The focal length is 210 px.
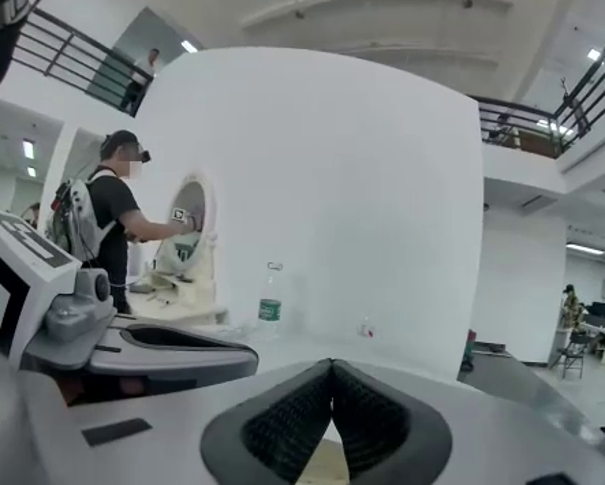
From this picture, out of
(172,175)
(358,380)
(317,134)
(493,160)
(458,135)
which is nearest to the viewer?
(358,380)

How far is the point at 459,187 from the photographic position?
67.9 cm

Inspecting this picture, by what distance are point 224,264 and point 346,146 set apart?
2.875ft

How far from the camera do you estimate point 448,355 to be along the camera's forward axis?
2.019ft

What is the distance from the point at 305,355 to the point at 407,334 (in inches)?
16.25

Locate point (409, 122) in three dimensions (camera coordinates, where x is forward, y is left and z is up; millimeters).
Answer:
(789, -454, 552)

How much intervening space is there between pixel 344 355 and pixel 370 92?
3.920 feet

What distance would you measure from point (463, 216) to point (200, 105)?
1.87 meters

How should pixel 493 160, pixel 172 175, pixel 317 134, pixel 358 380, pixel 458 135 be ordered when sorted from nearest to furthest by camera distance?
pixel 358 380
pixel 458 135
pixel 317 134
pixel 172 175
pixel 493 160

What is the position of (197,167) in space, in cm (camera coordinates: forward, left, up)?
(132.7, 71.0, 50.5)

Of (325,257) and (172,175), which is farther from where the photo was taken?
(172,175)

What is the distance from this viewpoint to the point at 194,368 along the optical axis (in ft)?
0.30

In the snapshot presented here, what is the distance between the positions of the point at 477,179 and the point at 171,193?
1.83m

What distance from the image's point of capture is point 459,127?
2.283 feet

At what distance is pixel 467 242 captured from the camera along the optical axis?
64.6 cm

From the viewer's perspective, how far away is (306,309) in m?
0.90

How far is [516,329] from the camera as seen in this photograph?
1.83 meters

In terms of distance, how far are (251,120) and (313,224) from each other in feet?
2.52

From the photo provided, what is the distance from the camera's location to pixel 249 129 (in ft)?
3.81

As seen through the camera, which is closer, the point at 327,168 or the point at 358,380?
the point at 358,380

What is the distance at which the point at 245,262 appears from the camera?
1.08 m

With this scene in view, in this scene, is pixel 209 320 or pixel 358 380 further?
pixel 209 320

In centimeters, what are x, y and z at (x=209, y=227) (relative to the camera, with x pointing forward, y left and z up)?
(121.7, 55.4, 9.4)
